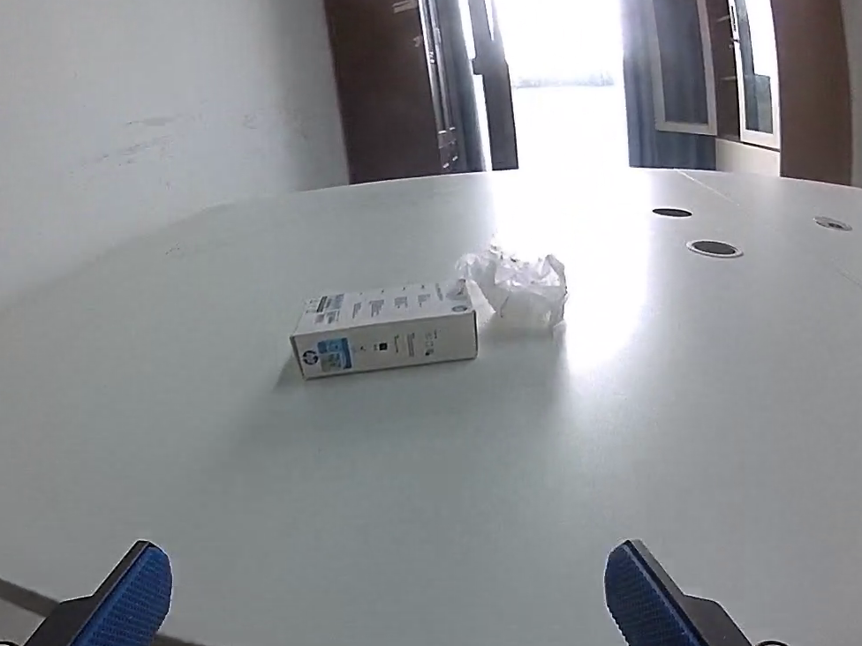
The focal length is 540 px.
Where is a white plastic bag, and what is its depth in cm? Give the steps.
Location: (525, 294)
Edges: (466, 280), (566, 297)
Size in the image = sqrt((566 - 466)^2 + (297 - 280)^2) = 101 px
True size ≈ 7.2 cm
Distance = focal length * true size / size in the image = 540 * 7.2 / 101 = 38.5 cm
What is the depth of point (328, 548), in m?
0.218
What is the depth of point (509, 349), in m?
0.356
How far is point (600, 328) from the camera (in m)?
0.366
